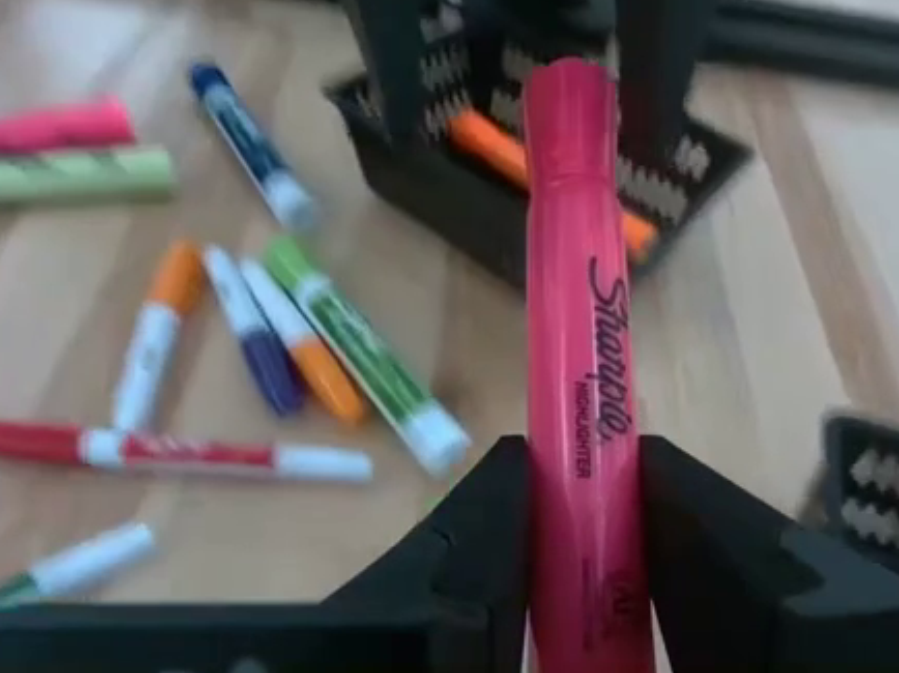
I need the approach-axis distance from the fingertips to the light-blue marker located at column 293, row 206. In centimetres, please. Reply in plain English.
The light-blue marker located at column 293, row 206 lies ahead of the gripper tips, along the gripper axis, by 19.2 cm.

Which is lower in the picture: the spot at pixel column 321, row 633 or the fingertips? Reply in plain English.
In the picture, the spot at pixel column 321, row 633 appears lower than the fingertips.

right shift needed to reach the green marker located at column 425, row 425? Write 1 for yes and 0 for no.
0

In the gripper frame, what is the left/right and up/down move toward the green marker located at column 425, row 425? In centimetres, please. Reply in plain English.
The alignment correction needed for the green marker located at column 425, row 425 in the gripper's frame is 4.2 cm to the left and 4.9 cm down.

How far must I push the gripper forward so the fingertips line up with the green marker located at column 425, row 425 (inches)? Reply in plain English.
In the gripper's forward direction, the gap from the tips to the green marker located at column 425, row 425 measures 4.2 in.

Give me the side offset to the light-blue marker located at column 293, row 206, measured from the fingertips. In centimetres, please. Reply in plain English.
The side offset from the fingertips to the light-blue marker located at column 293, row 206 works out to 10.7 cm to the left.

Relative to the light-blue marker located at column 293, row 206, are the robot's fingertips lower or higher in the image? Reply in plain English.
The robot's fingertips are lower in the image.

